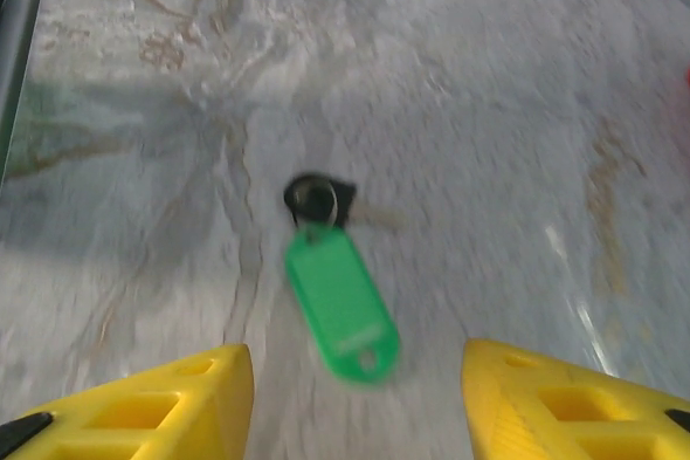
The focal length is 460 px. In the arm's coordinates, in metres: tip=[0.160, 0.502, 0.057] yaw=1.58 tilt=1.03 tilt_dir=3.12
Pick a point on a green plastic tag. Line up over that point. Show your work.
Green plastic tag: at (339, 302)
Going straight down, the gripper lands at: (352, 395)
Error right in the picture ≈ -0.004 m
Error up in the picture ≈ 0.024 m
Picture right, in the arm's axes = (cos(yaw), sin(yaw)) = (cos(1.58), sin(1.58)) = (-0.009, 1.000)
Picture up, in the arm's axes = (-sin(yaw), cos(yaw)) = (-1.000, -0.009)
Move = error right * picture right + error up * picture up = -0.004 * (-0.009, 1.000) + 0.024 * (-1.000, -0.009) = (-0.024, -0.004) m
Target = tip + move = (0.160, 0.502) + (-0.024, -0.004) = (0.136, 0.498) m
Distance to move = sqrt((-0.024)^2 + (-0.004)^2) = 0.024 m
Already lined up (within 0.02 m)? 0.024 >= 0.02, so no
